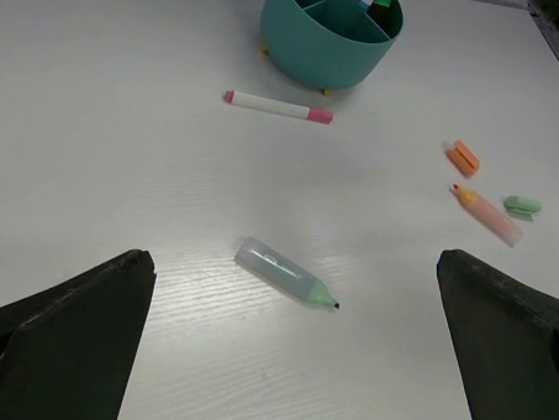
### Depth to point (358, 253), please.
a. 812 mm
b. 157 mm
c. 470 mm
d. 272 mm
c.

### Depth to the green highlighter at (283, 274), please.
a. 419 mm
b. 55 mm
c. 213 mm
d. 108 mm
a.

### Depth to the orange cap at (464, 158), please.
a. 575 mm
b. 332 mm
a.

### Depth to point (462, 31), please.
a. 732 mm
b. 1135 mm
a.

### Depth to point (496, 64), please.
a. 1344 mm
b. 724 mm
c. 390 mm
b.

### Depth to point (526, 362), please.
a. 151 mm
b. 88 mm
b.

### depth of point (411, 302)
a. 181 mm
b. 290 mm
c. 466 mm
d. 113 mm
c.

